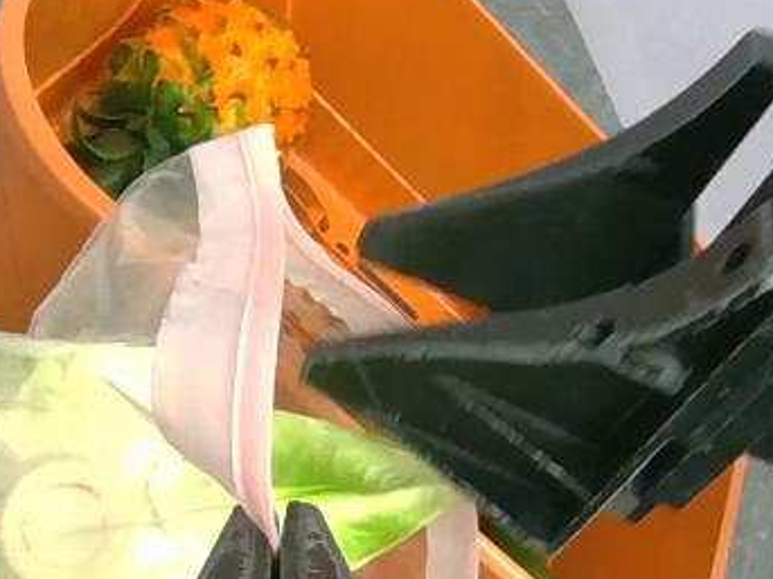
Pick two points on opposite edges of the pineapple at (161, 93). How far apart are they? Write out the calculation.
Physical size ≈ 11.6 cm
Opposite edges: (73, 119), (303, 52)
Apparent size = √((303 - 73)² + (119 - 52)²) = 240 px
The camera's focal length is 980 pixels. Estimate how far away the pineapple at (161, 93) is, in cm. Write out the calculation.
Distance from the camera = focal length · physical size / apparent size = 980 · 11.6 / 240 = 47.4 cm
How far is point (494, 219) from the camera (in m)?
0.274
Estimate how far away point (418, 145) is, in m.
0.562
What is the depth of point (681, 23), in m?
0.876
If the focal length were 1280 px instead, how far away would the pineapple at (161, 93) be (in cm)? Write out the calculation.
Distance from the camera = focal length · physical size / apparent size = 1280 · 11.6 / 240 = 61.9 cm
